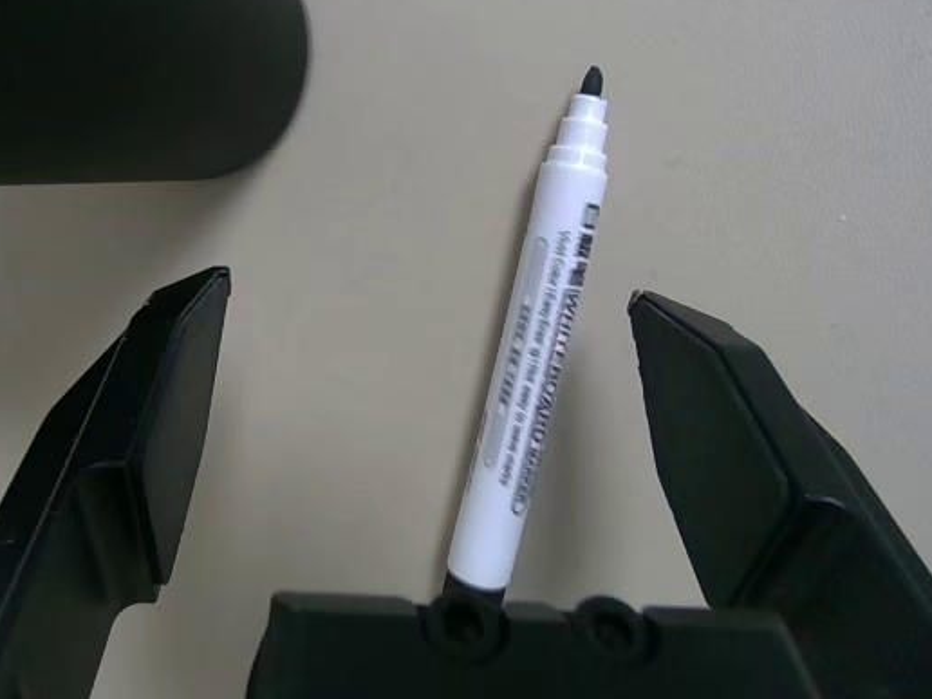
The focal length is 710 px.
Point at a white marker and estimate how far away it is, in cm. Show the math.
Pixel: (571, 183)
Opposite edges: (506, 323), (569, 338)
Size in pixels = √((569 − 506)² + (338 − 323)²) = 65 px
True size ≈ 1.4 cm
Distance from the camera = focal length × true size ÷ size in pixels = 710 × 1.4 ÷ 65 = 15.3 cm
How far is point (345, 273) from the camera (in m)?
0.17
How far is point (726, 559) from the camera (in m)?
0.09
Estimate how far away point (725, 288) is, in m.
0.14
